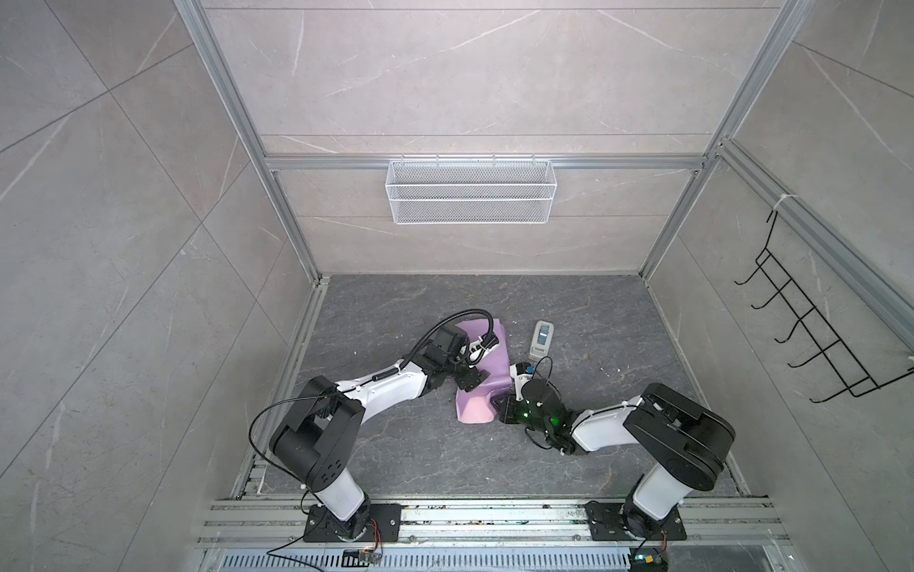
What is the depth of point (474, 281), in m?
1.213
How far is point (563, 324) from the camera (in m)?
1.099
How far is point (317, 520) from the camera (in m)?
0.749
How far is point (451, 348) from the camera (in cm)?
72.2
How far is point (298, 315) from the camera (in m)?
1.184
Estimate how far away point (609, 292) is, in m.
1.184
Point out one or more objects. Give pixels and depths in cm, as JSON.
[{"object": "aluminium base rail", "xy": [435, 533], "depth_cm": 74.1}, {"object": "white wire mesh basket", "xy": [525, 195], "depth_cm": 90.1}, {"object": "white tape dispenser", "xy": [541, 341], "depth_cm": 100.9}]
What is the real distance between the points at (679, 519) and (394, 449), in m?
0.656
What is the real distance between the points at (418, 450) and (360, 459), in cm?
13.9
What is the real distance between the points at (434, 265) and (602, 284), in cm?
59.3
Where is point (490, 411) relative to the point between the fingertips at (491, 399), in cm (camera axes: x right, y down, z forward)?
-0.6, 2.9, -1.0
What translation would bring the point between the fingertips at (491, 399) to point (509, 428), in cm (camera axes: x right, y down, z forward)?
4.3, 6.8, -2.6
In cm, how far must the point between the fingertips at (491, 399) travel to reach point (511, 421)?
10.6
